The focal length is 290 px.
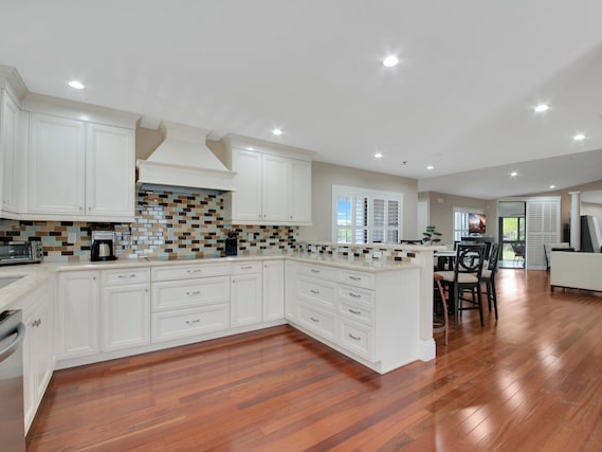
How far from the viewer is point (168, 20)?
1689 mm

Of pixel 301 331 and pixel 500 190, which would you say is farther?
pixel 500 190

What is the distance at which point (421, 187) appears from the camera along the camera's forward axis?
8202 millimetres

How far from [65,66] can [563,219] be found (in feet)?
39.7

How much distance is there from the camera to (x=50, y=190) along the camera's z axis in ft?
8.91

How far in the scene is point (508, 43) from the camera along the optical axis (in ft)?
5.71

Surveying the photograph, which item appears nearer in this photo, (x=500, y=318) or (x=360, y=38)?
(x=360, y=38)

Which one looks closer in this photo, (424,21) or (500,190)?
(424,21)

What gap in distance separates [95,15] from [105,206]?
5.79 feet

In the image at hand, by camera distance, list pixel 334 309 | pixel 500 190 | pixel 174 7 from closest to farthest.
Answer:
1. pixel 174 7
2. pixel 334 309
3. pixel 500 190

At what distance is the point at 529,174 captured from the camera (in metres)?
6.71

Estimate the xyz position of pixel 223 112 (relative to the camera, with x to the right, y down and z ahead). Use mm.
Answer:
(-765, -1134, 2941)

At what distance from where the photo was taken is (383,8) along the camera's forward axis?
59.8 inches

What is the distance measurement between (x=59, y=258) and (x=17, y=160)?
0.94 metres

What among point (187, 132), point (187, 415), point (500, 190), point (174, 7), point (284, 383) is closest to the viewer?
point (174, 7)

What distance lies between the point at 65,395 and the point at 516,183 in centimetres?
991

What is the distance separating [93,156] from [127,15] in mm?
1671

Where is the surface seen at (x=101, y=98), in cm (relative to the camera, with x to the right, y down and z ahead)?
(-178, -114, 268)

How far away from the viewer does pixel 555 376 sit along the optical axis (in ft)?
7.56

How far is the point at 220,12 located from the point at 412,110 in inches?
77.0

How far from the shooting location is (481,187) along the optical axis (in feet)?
27.3

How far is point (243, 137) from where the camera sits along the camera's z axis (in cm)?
366

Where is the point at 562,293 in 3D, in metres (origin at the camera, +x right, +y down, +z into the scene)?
(5.15, 1.33, 5.42)
